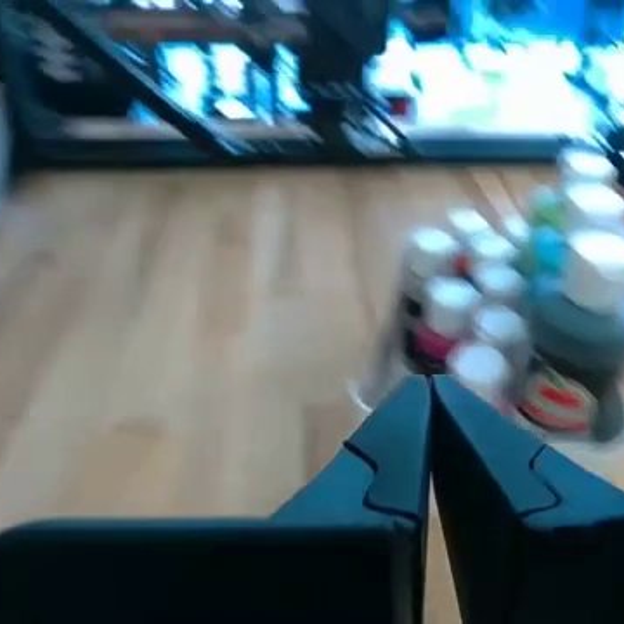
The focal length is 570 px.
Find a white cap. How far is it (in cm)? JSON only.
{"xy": [604, 253], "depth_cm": 22.8}
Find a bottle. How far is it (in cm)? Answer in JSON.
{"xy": [588, 318], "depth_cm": 23.4}
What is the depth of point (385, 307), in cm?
47.7
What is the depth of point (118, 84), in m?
0.63
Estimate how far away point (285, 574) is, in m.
0.04
